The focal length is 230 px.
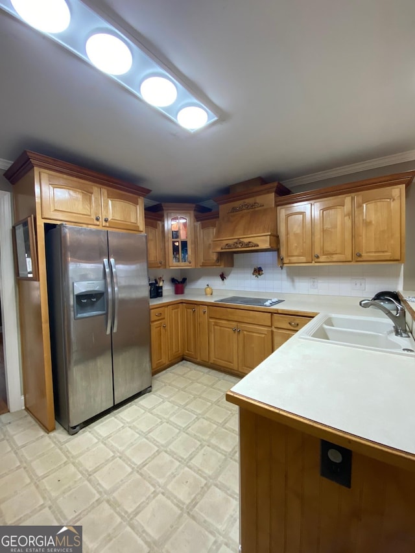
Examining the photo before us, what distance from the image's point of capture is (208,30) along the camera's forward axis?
39.6 inches

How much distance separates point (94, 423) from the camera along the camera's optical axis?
205cm

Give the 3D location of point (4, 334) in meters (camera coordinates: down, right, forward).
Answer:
(0.55, -1.92, 2.20)

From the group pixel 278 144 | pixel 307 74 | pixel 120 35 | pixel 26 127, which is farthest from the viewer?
pixel 278 144

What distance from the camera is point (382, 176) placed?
7.09 ft

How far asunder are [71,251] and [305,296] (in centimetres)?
249

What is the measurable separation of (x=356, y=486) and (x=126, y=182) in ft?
8.29

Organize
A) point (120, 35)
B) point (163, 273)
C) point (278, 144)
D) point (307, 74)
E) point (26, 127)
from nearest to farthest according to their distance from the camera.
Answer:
1. point (120, 35)
2. point (307, 74)
3. point (26, 127)
4. point (278, 144)
5. point (163, 273)

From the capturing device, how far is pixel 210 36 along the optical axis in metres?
1.04

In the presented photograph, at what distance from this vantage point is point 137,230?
2.46 m

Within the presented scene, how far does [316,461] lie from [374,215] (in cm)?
215

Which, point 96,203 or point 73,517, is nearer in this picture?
point 73,517

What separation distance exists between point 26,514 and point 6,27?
238 centimetres

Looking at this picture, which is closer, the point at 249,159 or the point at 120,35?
the point at 120,35

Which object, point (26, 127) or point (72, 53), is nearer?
point (72, 53)

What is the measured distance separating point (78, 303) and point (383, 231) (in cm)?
271

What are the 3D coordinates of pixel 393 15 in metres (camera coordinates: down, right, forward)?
(-1.09, 0.78, 0.97)

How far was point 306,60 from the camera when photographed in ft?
3.86

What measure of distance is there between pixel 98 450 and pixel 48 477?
0.32 meters

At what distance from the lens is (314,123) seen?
1.71 m

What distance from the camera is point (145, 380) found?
2.44m

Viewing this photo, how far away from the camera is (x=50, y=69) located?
1.18 meters

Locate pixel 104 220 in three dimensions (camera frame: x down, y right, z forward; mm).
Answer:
(-524, -972, 2180)
